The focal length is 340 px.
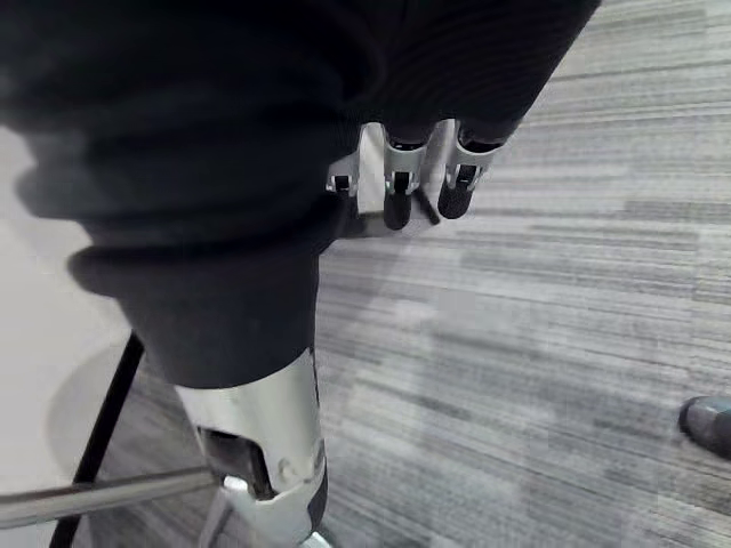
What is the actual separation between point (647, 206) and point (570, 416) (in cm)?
35.3

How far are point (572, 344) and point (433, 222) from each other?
32.8cm

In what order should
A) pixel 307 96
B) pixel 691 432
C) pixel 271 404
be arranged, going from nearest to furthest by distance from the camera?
1. pixel 307 96
2. pixel 271 404
3. pixel 691 432

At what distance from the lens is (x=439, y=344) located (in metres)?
0.612

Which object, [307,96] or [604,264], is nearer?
[307,96]

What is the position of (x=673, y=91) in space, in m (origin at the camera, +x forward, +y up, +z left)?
(0.572, 0.333, -0.536)

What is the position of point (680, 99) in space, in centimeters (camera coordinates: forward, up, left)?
(56.3, 31.5, -53.9)

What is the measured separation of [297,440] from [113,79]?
67mm

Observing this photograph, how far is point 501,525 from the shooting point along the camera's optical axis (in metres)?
0.491

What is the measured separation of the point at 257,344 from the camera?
2.24 inches

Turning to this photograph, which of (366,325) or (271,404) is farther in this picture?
(366,325)

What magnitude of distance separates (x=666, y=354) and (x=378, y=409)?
17.31 inches

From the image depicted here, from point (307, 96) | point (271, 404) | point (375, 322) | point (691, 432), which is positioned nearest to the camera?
point (307, 96)

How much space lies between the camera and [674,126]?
55.6 cm

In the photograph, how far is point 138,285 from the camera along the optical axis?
0.048 m

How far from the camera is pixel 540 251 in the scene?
0.589 meters

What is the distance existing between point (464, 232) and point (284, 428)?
0.642 metres

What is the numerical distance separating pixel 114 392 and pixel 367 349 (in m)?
0.697

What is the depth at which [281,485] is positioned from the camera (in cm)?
7.4

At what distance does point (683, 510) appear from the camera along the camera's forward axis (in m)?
0.420

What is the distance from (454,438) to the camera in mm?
554

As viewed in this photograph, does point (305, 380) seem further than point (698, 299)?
No

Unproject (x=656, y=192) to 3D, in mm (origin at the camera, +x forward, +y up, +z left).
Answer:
(541, 151, -473)
